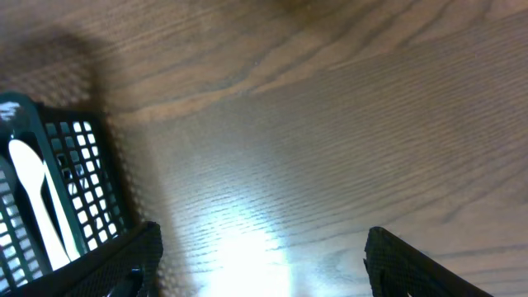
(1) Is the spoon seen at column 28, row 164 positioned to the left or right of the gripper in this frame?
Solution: From what I can see, left.
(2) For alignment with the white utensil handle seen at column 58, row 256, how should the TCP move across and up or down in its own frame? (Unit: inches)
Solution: The sideways and vertical offset from the gripper's axis to the white utensil handle seen at column 58, row 256 is 8.6 inches to the left and 6.0 inches down.
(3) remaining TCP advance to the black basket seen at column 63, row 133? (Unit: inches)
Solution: About 4.9 inches, forward only.
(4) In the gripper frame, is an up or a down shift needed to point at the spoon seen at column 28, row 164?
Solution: To aim directly at the spoon seen at column 28, row 164, the end effector must shift, in its own frame, down.
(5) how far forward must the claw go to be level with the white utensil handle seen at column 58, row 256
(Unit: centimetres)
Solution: 13.5 centimetres more.
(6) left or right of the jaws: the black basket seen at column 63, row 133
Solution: Left, judging by the image.
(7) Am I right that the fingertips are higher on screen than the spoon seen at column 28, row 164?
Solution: Nope.
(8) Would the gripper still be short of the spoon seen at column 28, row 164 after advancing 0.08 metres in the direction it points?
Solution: yep
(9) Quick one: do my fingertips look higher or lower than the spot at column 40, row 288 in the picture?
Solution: The fingertips are higher in the picture.
